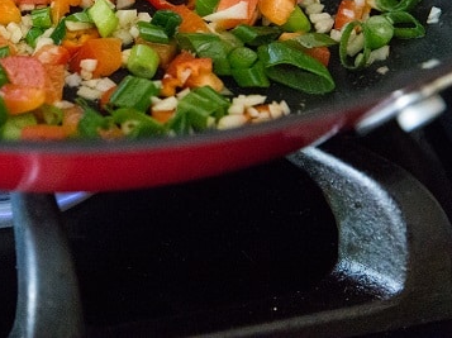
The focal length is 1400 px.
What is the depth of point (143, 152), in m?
0.33
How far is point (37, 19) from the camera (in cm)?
43.5
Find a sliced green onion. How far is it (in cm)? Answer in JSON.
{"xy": [295, 68], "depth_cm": 42.4}
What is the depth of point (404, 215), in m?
0.37
